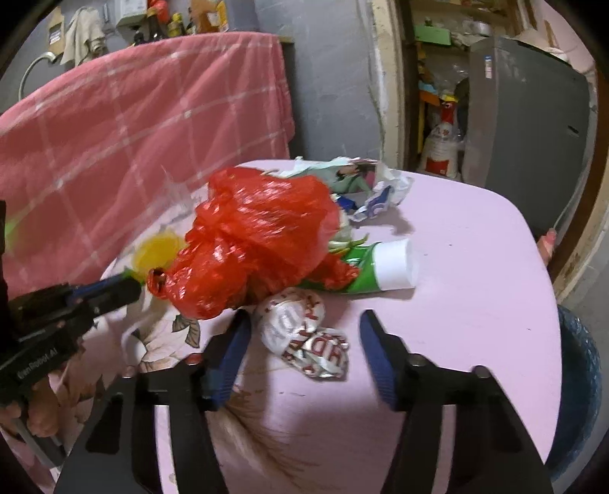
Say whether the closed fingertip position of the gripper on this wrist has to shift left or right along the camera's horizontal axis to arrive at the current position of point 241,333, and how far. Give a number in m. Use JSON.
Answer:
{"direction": "left", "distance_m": 0.029}

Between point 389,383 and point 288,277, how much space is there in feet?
0.185

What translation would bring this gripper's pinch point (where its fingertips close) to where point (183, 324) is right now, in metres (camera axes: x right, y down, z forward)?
(-0.087, 0.015, 0.019)

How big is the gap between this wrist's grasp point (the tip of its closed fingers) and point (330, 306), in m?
0.025

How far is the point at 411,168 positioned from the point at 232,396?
57.38 inches

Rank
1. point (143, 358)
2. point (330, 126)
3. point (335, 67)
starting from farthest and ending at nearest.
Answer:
point (330, 126)
point (335, 67)
point (143, 358)

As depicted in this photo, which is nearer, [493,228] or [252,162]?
[493,228]

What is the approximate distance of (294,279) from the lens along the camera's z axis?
94 mm

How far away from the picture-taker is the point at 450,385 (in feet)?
0.198

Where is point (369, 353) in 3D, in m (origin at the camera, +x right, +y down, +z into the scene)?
(0.031, 0.047, 0.098)

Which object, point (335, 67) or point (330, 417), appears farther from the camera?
point (335, 67)

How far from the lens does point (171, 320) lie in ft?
0.498

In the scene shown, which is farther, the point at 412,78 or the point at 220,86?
the point at 412,78

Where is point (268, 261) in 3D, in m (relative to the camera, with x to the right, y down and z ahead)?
(-0.012, 0.003, 0.083)

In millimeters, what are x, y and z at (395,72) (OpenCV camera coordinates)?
(212, -413, 383)

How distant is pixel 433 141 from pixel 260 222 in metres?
1.470

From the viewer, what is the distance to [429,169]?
1.233 metres

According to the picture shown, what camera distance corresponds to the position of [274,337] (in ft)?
0.329

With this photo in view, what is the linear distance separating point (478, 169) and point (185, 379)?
3.842ft

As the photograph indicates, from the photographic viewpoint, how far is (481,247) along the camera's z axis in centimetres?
16.1

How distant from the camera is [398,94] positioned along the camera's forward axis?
1.383 feet

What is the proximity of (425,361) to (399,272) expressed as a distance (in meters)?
0.065

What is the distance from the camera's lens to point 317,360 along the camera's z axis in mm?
96

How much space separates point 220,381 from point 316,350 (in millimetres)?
44

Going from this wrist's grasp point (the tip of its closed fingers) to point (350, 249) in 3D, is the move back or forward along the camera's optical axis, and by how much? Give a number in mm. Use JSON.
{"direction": "forward", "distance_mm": 23}

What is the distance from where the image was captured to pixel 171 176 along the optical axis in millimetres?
293

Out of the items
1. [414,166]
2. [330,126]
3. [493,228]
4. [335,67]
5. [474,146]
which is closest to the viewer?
[493,228]
